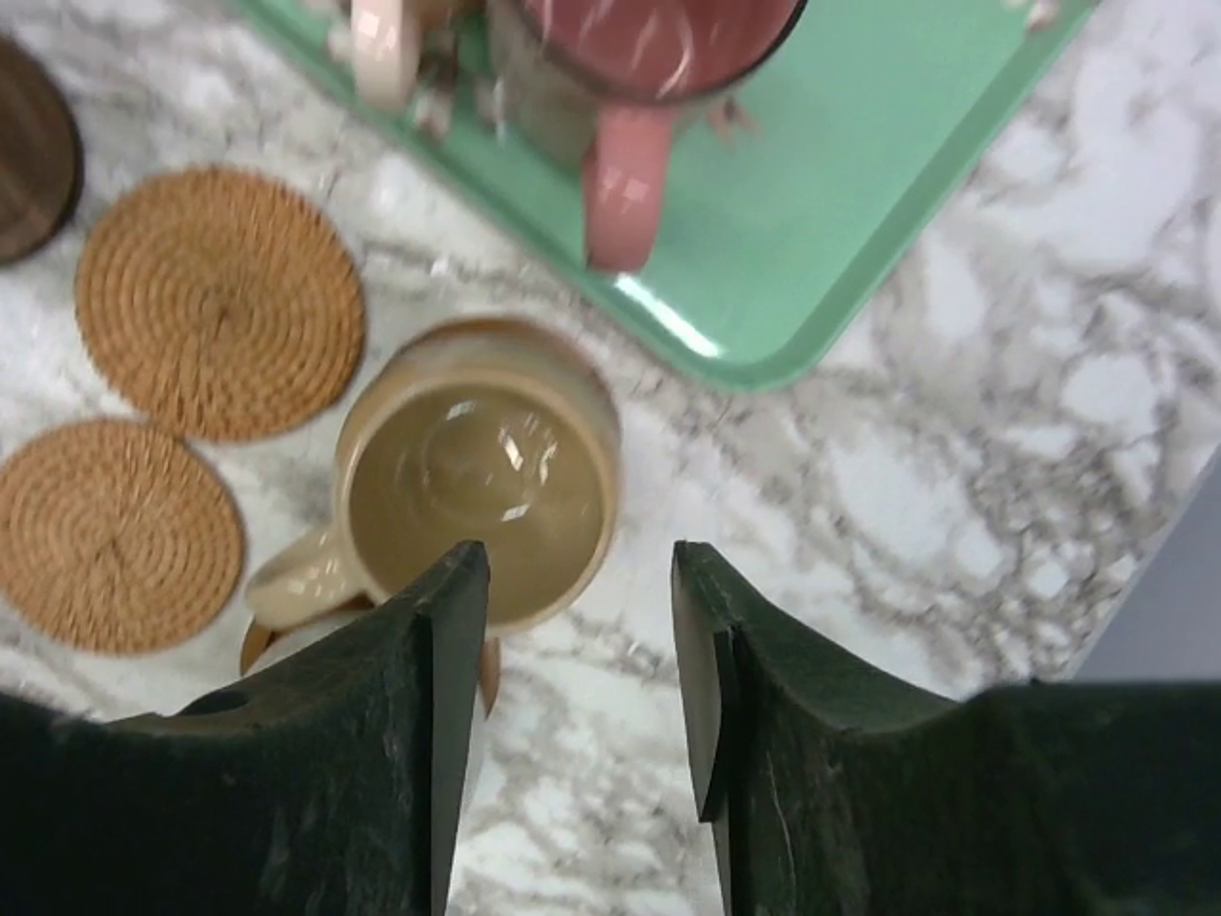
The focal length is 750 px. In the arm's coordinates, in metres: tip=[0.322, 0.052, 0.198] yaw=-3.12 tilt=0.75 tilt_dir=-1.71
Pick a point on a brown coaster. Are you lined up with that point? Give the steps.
Brown coaster: at (41, 142)
Where the gripper would land if lowered vertically: (533, 449)
Gap right in the picture ≈ -0.179 m
Gap up in the picture ≈ 0.117 m
Picture right, in the arm's axes = (cos(yaw), sin(yaw)) = (cos(-3.12), sin(-3.12)) = (-1.000, -0.022)
Picture up, in the arm's axes = (-sin(yaw), cos(yaw)) = (0.022, -1.000)
Move = gap right × picture right + gap up × picture up = -0.179 × (-1.000, -0.022) + 0.117 × (0.022, -1.000) = (0.182, -0.113) m
New position = tip + move = (0.322, 0.052) + (0.182, -0.113) = (0.504, -0.061) m
Distance to move = √(0.182² + (-0.113)²) = 0.214 m
Lined up (within 0.02 m)? 0.214 ≥ 0.02, so no
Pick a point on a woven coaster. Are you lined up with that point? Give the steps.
Woven coaster: at (218, 287)
Where the gripper would land if lowered vertically: (533, 449)
Gap right in the picture ≈ -0.122 m
Gap up in the picture ≈ 0.066 m
Picture right, in the arm's axes = (cos(yaw), sin(yaw)) = (cos(-3.12), sin(-3.12)) = (-1.000, -0.022)
Picture up, in the arm's axes = (-sin(yaw), cos(yaw)) = (0.022, -1.000)
Move = gap right × picture right + gap up × picture up = -0.122 × (-1.000, -0.022) + 0.066 × (0.022, -1.000) = (0.123, -0.063) m
New position = tip + move = (0.322, 0.052) + (0.123, -0.063) = (0.445, -0.011) m
Distance to move = √(0.123² + (-0.063)²) = 0.138 m
Lined up (within 0.02 m)? 0.138 ≥ 0.02, so no
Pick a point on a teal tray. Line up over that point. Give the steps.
Teal tray: at (884, 96)
Where the gripper would land if lowered vertically: (533, 449)
Gap right in the picture ≈ 0.153 m
Gap up in the picture ≈ 0.148 m
Picture right, in the arm's axes = (cos(yaw), sin(yaw)) = (cos(-3.12), sin(-3.12)) = (-1.000, -0.022)
Picture up, in the arm's axes = (-sin(yaw), cos(yaw)) = (0.022, -1.000)
Move = gap right × picture right + gap up × picture up = 0.153 × (-1.000, -0.022) + 0.148 × (0.022, -1.000) = (-0.150, -0.151) m
New position = tip + move = (0.322, 0.052) + (-0.150, -0.151) = (0.172, -0.099) m
Distance to move = √((-0.150)² + (-0.151)²) = 0.213 m
Lined up to begin with (within 0.02 m)? 0.213 ≥ 0.02, so no
